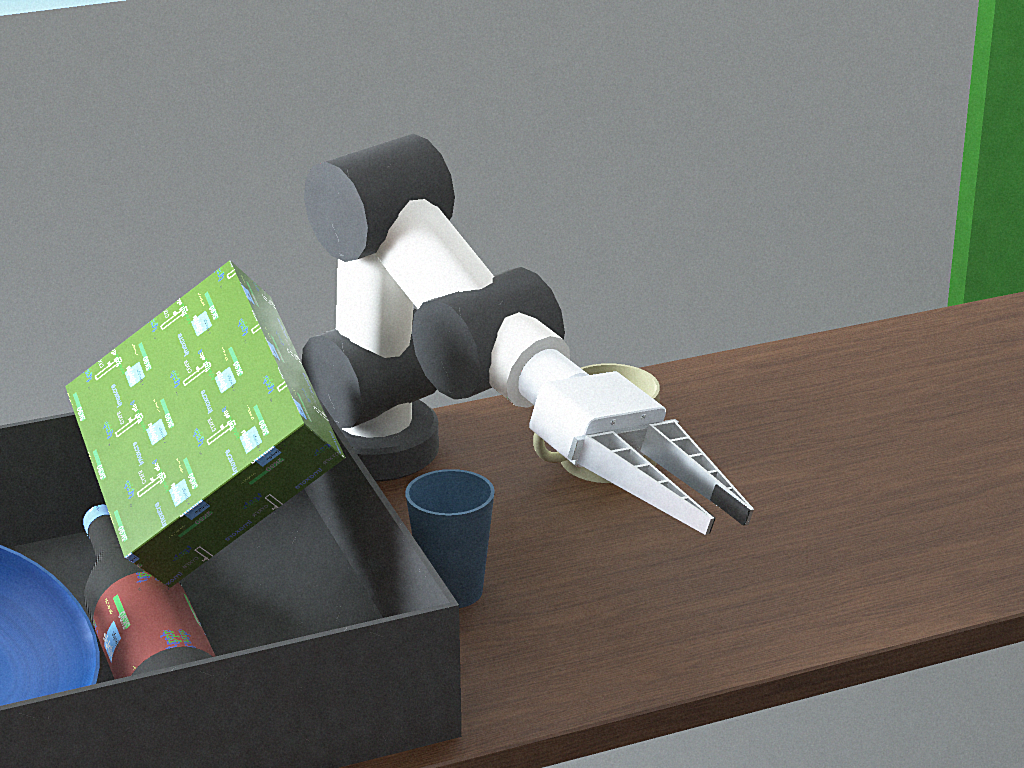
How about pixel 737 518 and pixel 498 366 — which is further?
pixel 498 366

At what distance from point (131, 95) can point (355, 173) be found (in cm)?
386.9

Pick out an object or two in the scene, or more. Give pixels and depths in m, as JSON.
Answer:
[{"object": "box", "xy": [201, 425], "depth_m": 1.620}]

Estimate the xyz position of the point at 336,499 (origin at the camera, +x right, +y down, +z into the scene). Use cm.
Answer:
(-15.1, 9.9, 179.4)

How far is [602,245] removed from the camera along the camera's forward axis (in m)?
4.640

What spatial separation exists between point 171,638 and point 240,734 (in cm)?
10.4

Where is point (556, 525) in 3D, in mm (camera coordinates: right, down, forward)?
(39, 125, 1849)

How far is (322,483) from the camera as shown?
6.007 feet

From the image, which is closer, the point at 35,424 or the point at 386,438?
the point at 35,424

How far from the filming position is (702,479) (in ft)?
5.445

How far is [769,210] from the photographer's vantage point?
480.7 centimetres

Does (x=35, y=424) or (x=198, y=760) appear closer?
(x=198, y=760)

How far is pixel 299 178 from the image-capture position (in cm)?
499.1

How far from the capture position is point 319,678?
4.950 feet

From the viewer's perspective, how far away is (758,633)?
170.2 centimetres

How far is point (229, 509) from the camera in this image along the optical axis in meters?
1.598

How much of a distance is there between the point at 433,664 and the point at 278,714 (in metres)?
0.120

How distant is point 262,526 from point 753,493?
1.454 ft
